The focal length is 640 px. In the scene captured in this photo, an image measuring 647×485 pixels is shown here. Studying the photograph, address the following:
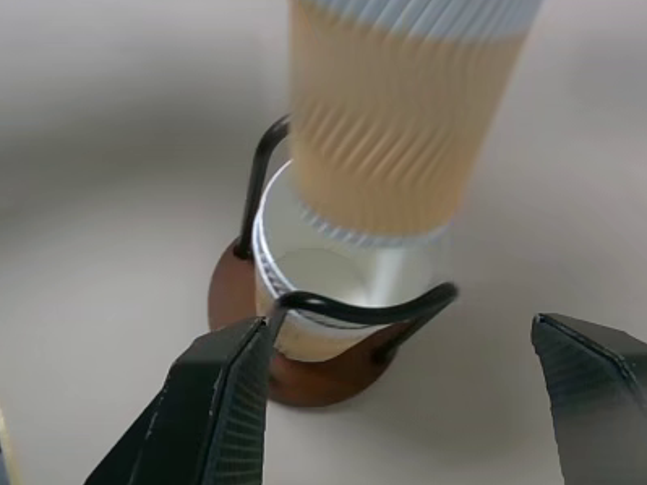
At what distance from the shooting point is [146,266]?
1.104 ft

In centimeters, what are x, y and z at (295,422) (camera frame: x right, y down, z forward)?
(-1.4, 9.0, 31.6)

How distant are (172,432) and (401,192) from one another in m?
0.139

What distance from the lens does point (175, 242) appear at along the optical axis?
1.129 feet

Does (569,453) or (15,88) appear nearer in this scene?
(569,453)

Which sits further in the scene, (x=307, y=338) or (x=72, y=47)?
(x=72, y=47)

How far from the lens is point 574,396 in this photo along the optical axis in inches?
3.37

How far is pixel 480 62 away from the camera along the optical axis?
0.533 ft

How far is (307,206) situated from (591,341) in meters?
0.143

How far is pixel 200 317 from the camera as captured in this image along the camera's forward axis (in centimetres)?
33.0

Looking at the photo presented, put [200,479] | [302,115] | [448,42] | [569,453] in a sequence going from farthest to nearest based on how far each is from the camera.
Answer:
[302,115] > [448,42] > [569,453] > [200,479]

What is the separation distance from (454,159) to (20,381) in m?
0.234

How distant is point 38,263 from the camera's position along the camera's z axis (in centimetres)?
32.8

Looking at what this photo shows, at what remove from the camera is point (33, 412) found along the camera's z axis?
0.299 metres

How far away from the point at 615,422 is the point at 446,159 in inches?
4.82

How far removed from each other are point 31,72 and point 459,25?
30.1cm

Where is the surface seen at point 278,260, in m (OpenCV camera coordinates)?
(-0.017, 0.007, 0.244)

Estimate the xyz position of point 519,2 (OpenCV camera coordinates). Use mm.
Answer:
(47, -57, 153)

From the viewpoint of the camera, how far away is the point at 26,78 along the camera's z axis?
1.218 ft

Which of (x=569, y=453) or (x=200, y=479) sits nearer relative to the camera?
(x=200, y=479)

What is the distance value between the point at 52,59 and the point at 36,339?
0.168m

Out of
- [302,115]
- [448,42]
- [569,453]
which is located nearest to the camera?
[569,453]

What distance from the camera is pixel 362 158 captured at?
0.186 metres
